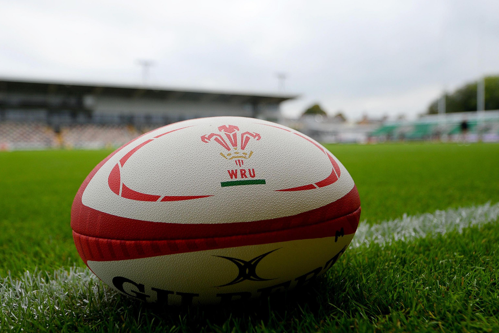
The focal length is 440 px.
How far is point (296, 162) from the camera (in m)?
0.428
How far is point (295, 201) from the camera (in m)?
0.420
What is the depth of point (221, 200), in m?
0.415
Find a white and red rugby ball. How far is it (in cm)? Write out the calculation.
Position in the image: (214, 211)
Endpoints: (71, 226), (359, 199)
Size in pixels = sqrt((359 - 71)**2 + (226 - 199)**2) = 289 px
True size ~ 27.5 cm
Distance from the camera = focal length * true size / size in pixels = 440 * 27.5 / 289 = 41.9 cm
